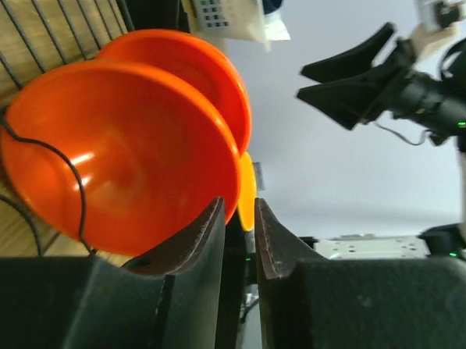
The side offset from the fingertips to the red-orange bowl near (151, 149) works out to 5.5 centimetres to the left.
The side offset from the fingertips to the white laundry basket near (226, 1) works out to 2.8 centimetres to the left.
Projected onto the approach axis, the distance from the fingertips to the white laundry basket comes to 36.2 centimetres.
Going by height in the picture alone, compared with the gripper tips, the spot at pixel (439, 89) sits higher.
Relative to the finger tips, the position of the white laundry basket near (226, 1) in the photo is higher.
